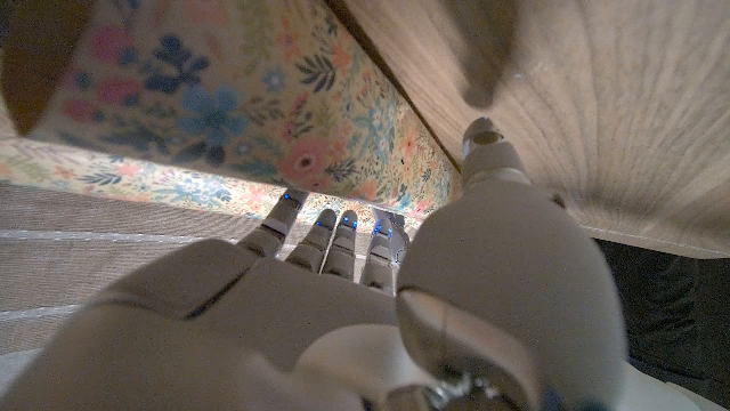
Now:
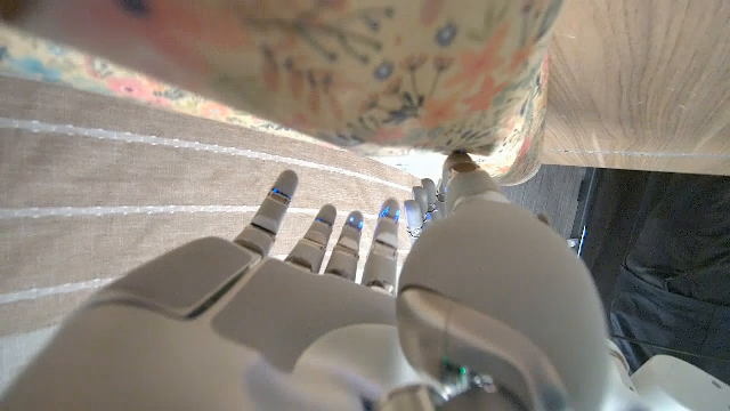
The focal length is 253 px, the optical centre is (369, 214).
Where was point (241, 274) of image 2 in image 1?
on the gripper
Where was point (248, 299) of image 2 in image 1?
on the gripper
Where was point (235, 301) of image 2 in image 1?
on the gripper
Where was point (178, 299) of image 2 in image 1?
on the gripper
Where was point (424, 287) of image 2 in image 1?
on the gripper
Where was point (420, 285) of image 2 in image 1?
on the gripper
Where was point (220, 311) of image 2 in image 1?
on the gripper
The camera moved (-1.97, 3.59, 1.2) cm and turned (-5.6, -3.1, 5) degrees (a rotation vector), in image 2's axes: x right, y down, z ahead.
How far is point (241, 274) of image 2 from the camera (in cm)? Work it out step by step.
Same point in image 1: it moves with the camera, so can't triangulate
Depth ≈ 6.8 cm
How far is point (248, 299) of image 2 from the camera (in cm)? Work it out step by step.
Same point in image 1: it moves with the camera, so can't triangulate
Depth ≈ 6.2 cm
